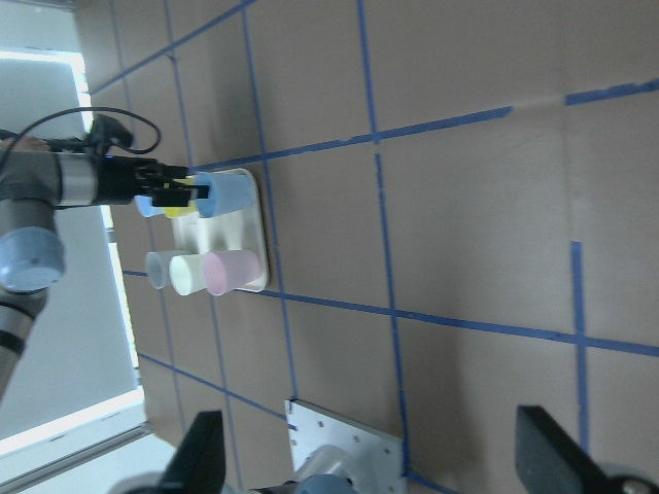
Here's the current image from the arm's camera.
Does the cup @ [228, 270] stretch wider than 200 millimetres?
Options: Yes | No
No
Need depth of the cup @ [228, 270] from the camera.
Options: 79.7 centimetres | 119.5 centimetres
79.7 centimetres
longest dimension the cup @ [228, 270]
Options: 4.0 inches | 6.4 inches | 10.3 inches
4.0 inches
